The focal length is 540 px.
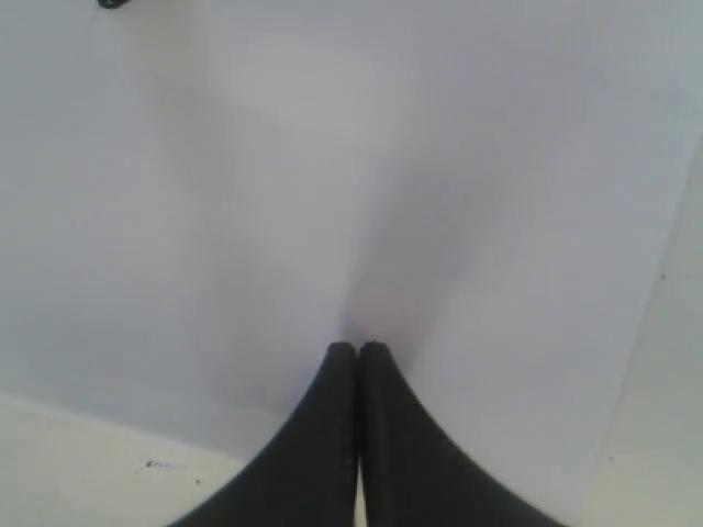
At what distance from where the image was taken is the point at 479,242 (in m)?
0.130

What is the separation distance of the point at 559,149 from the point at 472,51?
3.1cm

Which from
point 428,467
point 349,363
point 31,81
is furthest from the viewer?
point 31,81

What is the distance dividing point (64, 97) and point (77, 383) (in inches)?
2.63

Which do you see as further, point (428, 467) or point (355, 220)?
point (355, 220)

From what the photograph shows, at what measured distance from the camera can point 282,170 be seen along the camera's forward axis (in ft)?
0.422

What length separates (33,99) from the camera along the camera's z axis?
0.413 ft

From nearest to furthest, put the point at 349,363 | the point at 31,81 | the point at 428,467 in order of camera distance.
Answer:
the point at 428,467
the point at 349,363
the point at 31,81

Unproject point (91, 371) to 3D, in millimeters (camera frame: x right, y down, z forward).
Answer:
(-61, 31, 128)

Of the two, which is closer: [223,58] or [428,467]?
[428,467]

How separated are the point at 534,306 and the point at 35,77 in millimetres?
128

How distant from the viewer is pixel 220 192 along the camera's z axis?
12.8cm

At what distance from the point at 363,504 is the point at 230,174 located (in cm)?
7.7

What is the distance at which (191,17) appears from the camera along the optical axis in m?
0.127

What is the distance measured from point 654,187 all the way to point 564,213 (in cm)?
2.2

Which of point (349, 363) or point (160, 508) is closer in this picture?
point (349, 363)

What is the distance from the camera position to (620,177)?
13.1cm

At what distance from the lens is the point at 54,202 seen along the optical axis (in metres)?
0.127

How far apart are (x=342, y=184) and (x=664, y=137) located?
0.078 m

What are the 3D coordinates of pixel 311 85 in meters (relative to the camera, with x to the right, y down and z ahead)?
(-0.009, -0.037, 0.129)

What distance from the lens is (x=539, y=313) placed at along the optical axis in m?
0.131

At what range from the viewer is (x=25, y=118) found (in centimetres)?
12.6

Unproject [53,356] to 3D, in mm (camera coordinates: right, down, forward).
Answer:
(-69, 27, 127)
